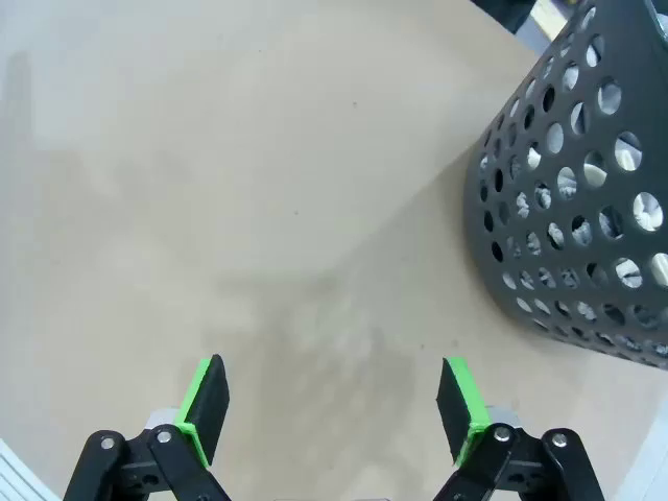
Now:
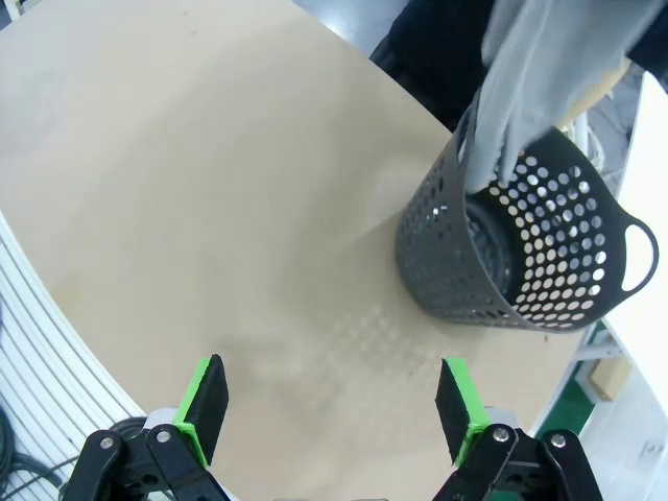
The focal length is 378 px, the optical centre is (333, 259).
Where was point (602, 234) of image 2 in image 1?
out of view
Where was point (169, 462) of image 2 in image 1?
on the gripper
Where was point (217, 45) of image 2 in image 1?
out of view
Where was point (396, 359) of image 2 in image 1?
hidden
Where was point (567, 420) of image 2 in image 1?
hidden
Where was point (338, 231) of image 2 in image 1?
[363, 200]
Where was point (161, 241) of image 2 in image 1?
[57, 263]
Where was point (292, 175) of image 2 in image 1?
[268, 110]
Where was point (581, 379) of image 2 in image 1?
hidden
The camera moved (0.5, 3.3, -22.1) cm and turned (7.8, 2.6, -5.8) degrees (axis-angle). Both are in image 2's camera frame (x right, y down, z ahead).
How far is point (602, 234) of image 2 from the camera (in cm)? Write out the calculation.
Same point in image 1: out of view, so can't triangulate
Depth ≈ 38.2 cm
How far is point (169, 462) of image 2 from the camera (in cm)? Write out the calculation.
Same point in image 1: it moves with the camera, so can't triangulate
Depth ≈ 7.5 cm
